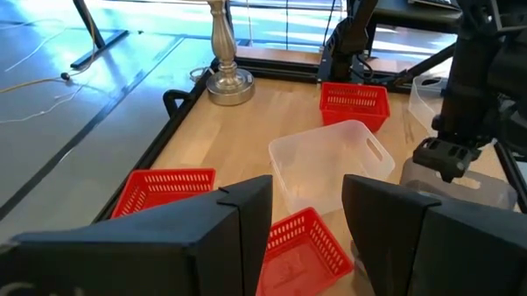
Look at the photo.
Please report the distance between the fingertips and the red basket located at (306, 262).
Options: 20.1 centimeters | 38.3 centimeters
38.3 centimeters
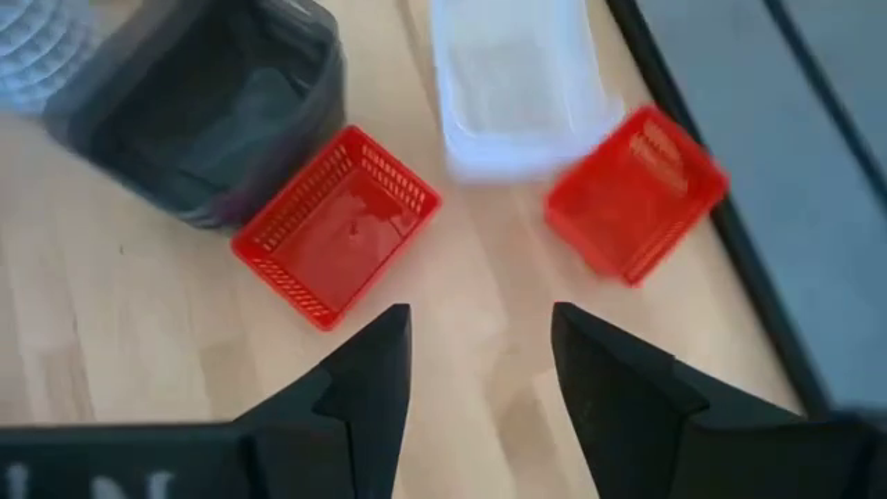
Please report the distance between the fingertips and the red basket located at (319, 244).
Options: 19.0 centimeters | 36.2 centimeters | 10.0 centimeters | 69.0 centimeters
36.2 centimeters
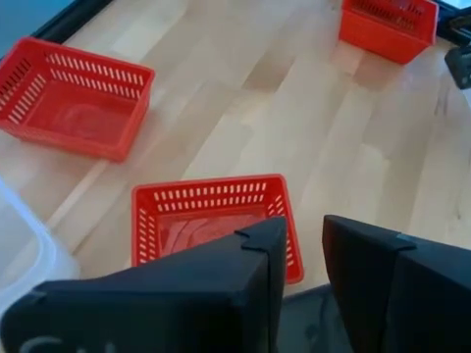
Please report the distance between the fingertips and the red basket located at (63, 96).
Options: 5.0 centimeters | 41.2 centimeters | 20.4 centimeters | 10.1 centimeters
41.2 centimeters
